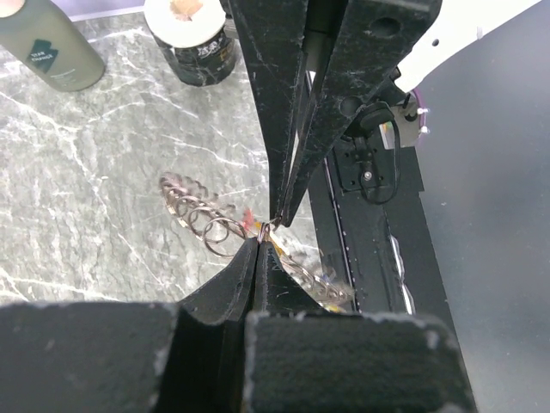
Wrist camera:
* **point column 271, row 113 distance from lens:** 12.2 cm.
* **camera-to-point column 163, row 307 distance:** 3.5 cm.
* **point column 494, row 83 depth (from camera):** 49.6 cm.
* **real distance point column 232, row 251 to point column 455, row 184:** 32.2 cm.
